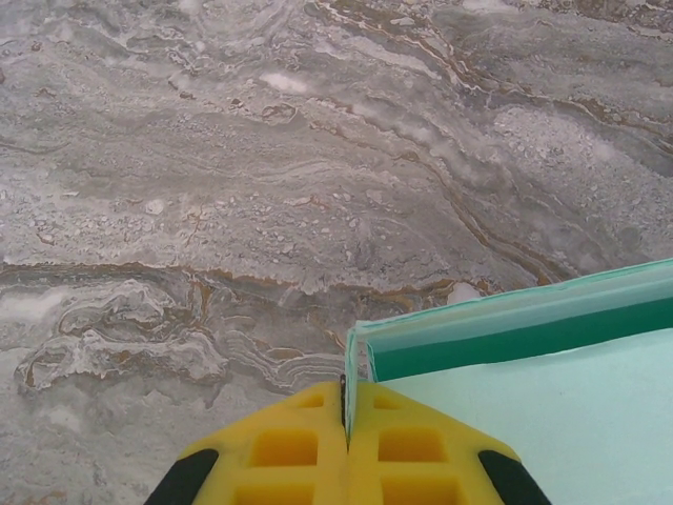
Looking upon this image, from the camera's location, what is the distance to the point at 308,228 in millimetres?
227

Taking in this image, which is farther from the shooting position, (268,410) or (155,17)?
(155,17)

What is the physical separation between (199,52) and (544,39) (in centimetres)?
23.6

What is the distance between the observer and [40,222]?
0.235m

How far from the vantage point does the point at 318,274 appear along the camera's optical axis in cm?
21.7

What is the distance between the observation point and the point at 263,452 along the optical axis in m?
0.069

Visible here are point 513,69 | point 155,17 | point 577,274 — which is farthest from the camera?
point 155,17

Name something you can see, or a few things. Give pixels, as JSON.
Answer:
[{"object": "paper box", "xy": [526, 363]}]

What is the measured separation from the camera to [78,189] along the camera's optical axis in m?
0.243

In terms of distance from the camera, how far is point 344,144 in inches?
9.78

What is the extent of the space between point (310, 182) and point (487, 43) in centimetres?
15.9

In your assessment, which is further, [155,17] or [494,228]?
[155,17]

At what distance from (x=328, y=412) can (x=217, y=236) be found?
6.69 inches

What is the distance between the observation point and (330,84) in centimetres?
26.7

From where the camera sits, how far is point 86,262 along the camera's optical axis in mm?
224

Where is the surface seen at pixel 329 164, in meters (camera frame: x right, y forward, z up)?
(-0.007, 0.243, 0.052)

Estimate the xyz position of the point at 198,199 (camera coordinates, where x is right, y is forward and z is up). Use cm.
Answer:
(-8.3, 23.7, 3.1)

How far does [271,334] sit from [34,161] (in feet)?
0.622
